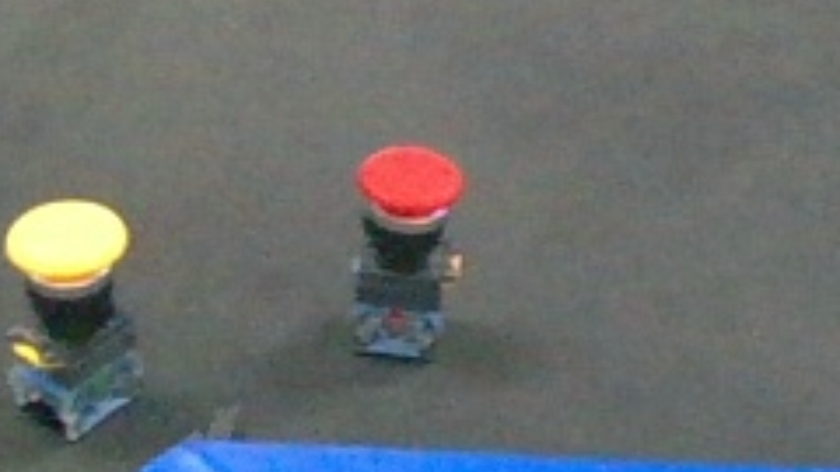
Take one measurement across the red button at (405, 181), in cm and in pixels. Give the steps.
Real size ≈ 3.8 cm
Opposite edges: (358, 181), (463, 181)
Apparent size = 463 - 358 = 105 px
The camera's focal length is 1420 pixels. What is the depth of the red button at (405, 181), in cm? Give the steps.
Distance from the camera = focal length × real size / apparent size = 1420 × 3.8 / 105 = 51.4 cm
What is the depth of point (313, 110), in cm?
71.8
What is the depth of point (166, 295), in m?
0.569
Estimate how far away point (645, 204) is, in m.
0.666
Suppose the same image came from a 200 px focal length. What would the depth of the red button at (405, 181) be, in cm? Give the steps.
Distance from the camera = focal length × real size / apparent size = 200 × 3.8 / 105 = 7.2 cm
